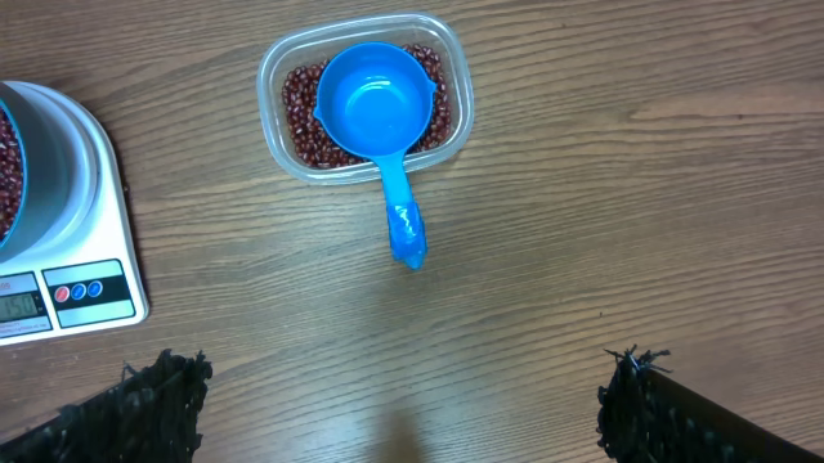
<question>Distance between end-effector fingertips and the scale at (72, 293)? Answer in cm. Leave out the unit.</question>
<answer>40.1</answer>
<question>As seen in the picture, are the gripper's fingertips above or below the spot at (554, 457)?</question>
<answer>above</answer>
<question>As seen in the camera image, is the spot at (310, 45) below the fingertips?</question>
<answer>no</answer>
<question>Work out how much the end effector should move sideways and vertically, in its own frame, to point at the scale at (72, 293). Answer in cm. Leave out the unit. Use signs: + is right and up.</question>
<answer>-29.8, -13.2</answer>
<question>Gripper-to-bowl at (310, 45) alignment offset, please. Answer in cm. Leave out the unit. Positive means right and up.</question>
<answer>-7.6, 6.7</answer>
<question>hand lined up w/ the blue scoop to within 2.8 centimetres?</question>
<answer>no</answer>
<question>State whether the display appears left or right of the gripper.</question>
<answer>left</answer>
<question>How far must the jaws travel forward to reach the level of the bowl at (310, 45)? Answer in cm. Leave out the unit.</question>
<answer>27.5</answer>
